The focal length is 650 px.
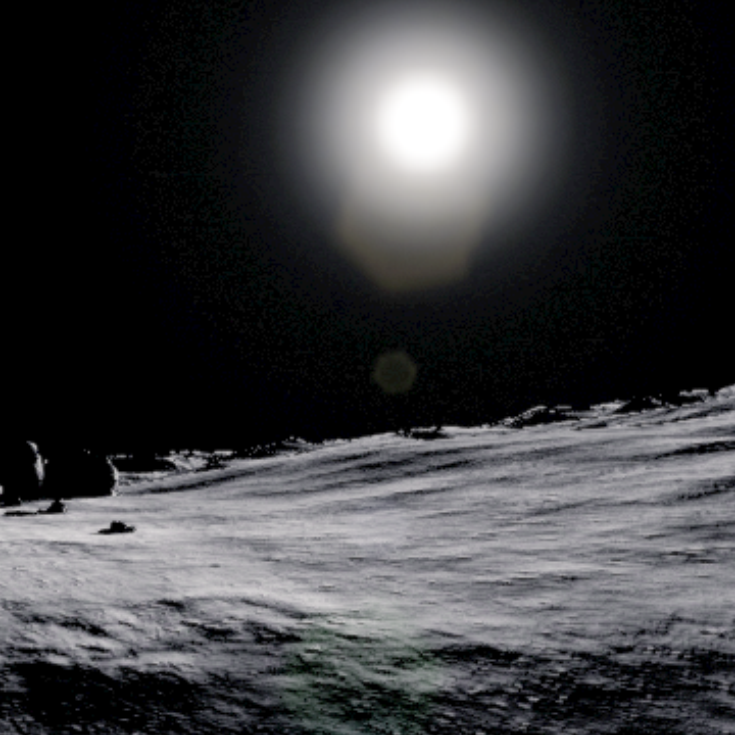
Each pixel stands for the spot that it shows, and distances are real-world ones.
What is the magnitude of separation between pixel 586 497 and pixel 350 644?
30232 millimetres

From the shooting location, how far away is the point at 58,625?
63.5 feet

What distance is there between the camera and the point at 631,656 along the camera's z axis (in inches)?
628

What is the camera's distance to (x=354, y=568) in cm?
2781

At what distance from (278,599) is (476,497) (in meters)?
32.5

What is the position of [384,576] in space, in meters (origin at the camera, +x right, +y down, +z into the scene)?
(0.75, 8.77, 25.97)

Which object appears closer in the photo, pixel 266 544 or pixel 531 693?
pixel 531 693

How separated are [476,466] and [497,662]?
62552 millimetres

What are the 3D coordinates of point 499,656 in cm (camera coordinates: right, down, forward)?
(357, 789, 1671)

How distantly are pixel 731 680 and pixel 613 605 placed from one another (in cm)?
592

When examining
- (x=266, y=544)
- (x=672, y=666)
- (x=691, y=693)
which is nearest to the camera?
(x=691, y=693)

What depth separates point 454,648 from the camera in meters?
17.5

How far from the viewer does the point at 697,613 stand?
18454 millimetres

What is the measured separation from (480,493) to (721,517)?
25.0 metres

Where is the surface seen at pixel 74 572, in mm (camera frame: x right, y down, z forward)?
(-11655, 8386, 25669)

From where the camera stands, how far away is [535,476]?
61205 mm

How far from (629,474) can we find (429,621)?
124ft

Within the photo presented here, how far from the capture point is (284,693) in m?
15.1

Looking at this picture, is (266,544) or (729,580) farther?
(266,544)

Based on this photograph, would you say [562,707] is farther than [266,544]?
No

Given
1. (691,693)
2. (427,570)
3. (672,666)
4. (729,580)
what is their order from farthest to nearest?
(427,570) > (729,580) > (672,666) > (691,693)

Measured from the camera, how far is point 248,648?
1801 centimetres

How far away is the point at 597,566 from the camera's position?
24906 mm
